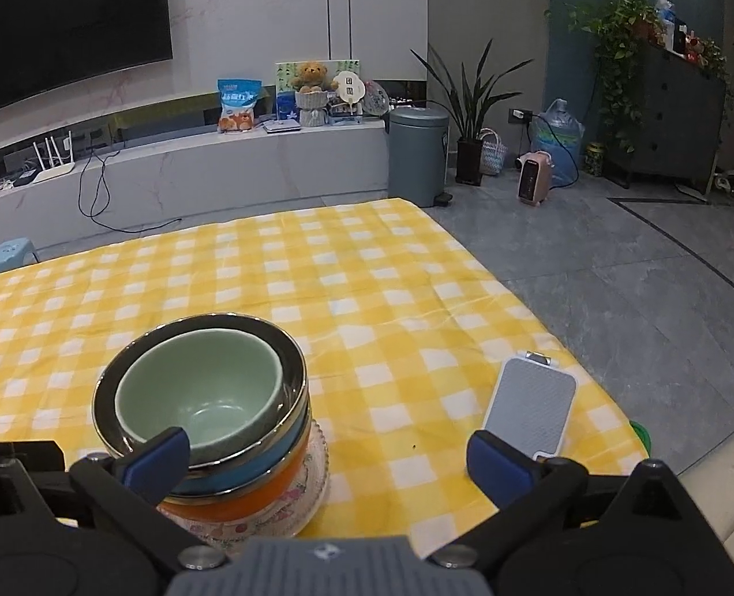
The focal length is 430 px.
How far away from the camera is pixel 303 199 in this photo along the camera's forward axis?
1813 mm

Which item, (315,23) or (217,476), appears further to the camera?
(315,23)

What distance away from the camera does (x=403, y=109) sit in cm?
166.8

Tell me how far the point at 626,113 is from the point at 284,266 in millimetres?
2509

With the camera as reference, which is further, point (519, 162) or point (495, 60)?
point (519, 162)

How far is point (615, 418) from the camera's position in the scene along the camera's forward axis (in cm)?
34.1

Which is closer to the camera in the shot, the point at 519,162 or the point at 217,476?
the point at 217,476

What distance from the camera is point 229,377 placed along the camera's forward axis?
254 mm

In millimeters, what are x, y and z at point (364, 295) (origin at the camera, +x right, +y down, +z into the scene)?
(-3, -3, 494)

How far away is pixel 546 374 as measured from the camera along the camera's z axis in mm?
306

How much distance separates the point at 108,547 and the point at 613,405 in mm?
417

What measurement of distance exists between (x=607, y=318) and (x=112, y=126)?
2092mm

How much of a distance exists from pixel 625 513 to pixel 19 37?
7.191 feet

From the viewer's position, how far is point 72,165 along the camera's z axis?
4.877ft

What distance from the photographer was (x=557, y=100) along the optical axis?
2024 millimetres

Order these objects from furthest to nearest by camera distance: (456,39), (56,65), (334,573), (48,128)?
(456,39)
(48,128)
(56,65)
(334,573)

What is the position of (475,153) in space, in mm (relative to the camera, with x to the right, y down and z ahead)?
(533, -701, 1980)

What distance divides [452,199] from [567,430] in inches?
64.88

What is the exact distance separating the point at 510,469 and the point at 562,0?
2.648 meters

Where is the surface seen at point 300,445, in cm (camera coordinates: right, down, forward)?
(-3.5, 7.9, 22.1)

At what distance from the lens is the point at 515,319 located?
18.09 inches

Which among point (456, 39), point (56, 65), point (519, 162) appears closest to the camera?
point (56, 65)

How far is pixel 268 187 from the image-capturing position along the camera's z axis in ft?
5.772
